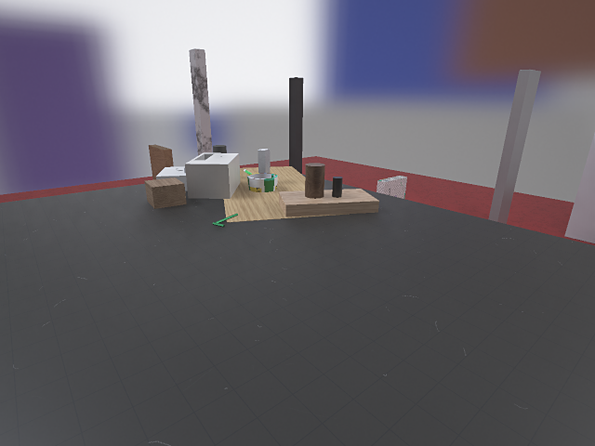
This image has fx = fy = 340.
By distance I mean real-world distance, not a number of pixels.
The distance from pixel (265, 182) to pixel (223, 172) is 10.0 centimeters.
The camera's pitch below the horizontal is 20 degrees.
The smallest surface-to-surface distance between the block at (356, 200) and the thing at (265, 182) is 8.3 centimeters.
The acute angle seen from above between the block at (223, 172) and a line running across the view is 89 degrees.
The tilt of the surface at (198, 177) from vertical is 0 degrees.
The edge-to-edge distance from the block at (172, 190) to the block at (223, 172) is 1.5 centimeters.
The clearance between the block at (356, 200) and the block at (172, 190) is 18.1 centimeters.
